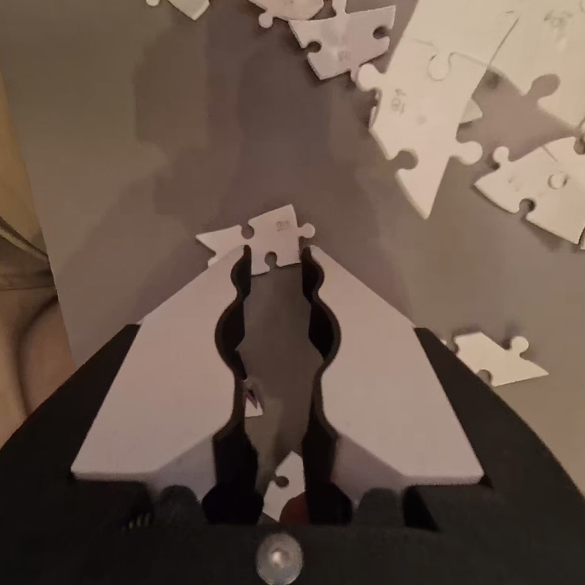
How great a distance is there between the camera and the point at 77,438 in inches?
2.64

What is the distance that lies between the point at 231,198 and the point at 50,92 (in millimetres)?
94

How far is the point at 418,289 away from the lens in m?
0.15

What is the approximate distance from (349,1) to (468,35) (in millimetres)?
80

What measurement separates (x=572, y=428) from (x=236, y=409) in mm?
139

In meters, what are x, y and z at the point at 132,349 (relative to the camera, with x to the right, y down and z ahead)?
(-0.036, 0.013, 0.086)

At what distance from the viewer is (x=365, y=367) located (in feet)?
0.28

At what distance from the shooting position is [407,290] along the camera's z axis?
0.15 m

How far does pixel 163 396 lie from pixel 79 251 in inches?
4.67

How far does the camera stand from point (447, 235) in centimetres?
15.3

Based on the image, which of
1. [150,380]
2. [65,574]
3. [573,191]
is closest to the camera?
[65,574]

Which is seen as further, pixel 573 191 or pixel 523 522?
pixel 573 191

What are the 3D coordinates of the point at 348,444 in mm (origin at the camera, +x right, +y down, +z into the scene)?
(10, 26, 69)

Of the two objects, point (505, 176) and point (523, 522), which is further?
point (505, 176)

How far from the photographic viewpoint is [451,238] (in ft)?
0.50

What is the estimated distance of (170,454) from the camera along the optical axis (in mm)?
65

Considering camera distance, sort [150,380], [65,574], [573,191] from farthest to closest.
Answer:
[573,191] → [150,380] → [65,574]

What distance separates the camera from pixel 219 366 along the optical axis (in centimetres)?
8.3

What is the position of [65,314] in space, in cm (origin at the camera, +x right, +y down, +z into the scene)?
(-9.8, 1.0, 16.6)

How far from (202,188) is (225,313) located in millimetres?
82

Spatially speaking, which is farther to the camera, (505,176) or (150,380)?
(505,176)

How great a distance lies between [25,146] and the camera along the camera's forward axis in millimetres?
167

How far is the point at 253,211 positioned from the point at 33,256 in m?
0.14
